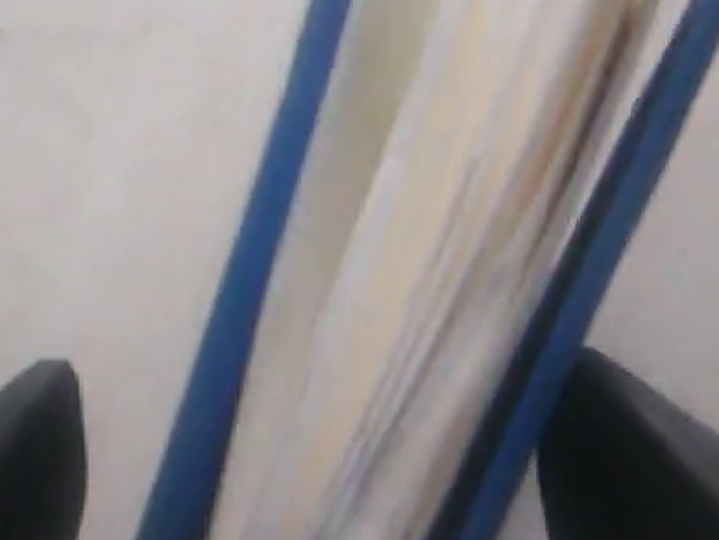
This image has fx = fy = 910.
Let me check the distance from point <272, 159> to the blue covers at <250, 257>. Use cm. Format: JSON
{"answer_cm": 3.8}
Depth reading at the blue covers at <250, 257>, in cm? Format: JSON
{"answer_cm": 30.5}
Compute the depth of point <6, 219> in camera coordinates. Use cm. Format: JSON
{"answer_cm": 31.5}
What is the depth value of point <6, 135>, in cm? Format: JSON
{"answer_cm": 32.8}
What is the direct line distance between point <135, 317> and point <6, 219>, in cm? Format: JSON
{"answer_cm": 6.2}
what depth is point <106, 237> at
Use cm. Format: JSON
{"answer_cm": 31.1}
